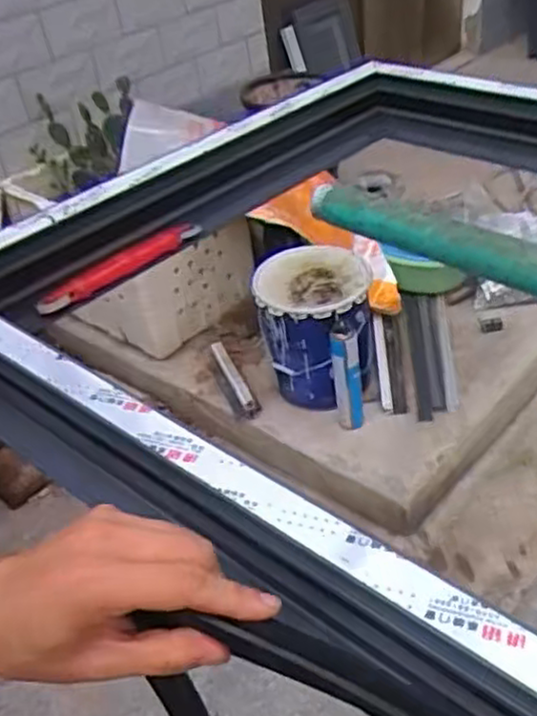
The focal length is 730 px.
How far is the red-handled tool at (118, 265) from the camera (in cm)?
73.6
